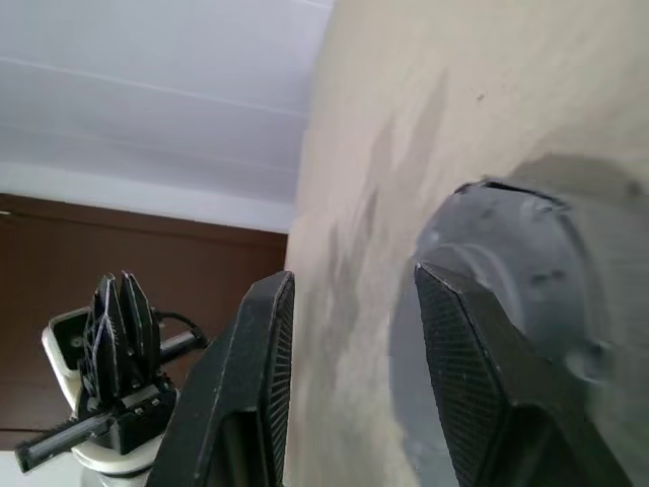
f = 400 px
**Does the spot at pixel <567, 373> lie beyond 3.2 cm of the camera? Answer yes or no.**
yes

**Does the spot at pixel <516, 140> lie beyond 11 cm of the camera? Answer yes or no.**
yes

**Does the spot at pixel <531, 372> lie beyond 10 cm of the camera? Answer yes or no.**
no

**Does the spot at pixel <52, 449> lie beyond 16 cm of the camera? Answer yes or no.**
yes

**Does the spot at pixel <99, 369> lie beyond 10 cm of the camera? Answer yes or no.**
yes

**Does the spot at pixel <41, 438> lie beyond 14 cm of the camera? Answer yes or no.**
yes

